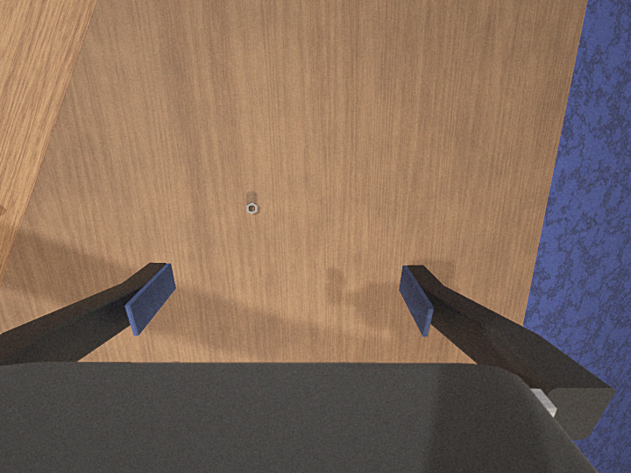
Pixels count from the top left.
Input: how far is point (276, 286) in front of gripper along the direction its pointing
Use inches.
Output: Looks like 8.6 inches.
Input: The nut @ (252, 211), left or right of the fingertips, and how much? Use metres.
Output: About 0.062 metres left, I think.
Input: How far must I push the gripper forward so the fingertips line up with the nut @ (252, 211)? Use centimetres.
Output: 22.0 centimetres in the pointing direction.
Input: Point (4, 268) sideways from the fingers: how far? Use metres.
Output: Estimate: 0.309 metres left.
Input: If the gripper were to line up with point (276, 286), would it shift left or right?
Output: Pretty sure it's left.
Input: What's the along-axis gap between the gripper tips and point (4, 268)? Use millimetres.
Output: 147 millimetres more.
